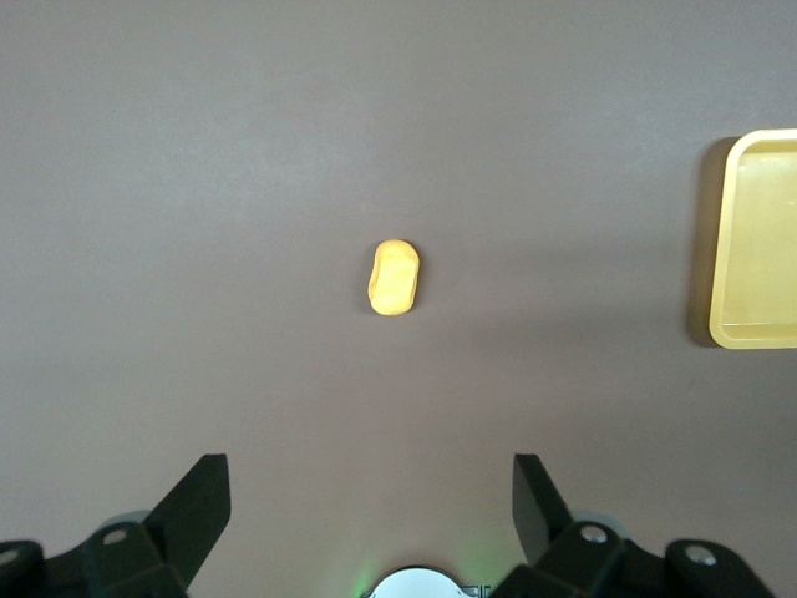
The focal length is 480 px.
How far is the small oblong yellow-orange potato from me, looking through this camera?
Answer: 58.2 centimeters
To aim straight at the small oblong yellow-orange potato, how far up or down in the gripper frame should the gripper travel?
Answer: Up by 5.8 centimeters
